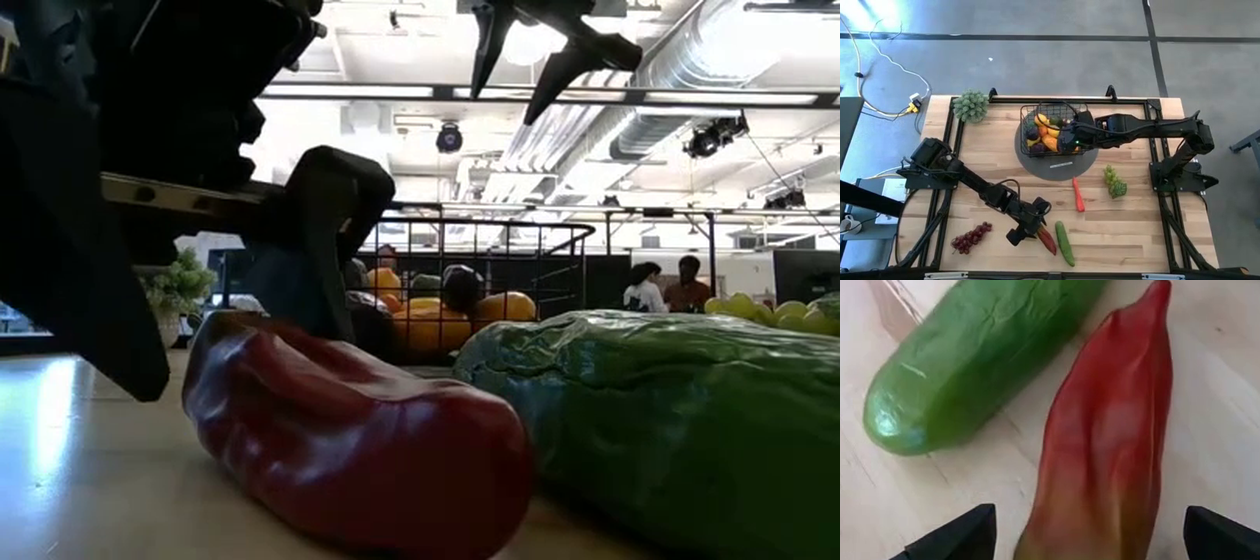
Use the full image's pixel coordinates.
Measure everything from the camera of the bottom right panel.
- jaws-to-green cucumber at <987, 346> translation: 3.6 cm to the left, then 4.8 cm up, then 3.2 cm forward
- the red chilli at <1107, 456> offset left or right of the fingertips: 0.2 cm to the right
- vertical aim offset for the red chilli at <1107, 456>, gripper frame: 2.1 cm up
